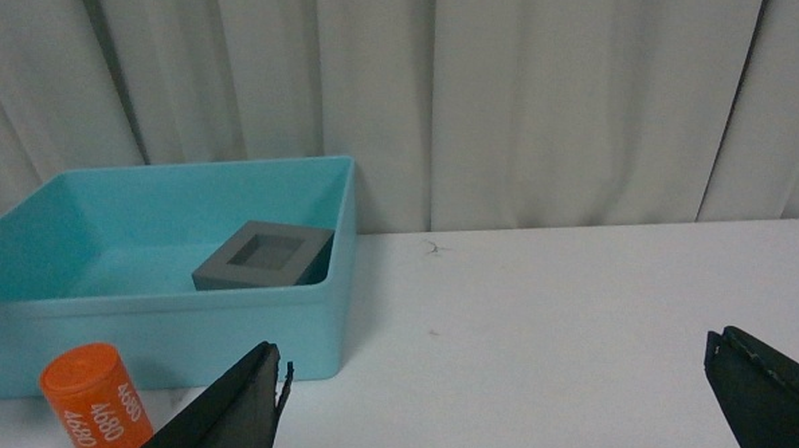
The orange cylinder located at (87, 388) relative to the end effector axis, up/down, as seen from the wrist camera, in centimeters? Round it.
18 cm down.
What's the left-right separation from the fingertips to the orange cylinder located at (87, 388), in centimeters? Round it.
22 cm to the left.
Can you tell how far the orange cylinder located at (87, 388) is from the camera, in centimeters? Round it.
33 cm.
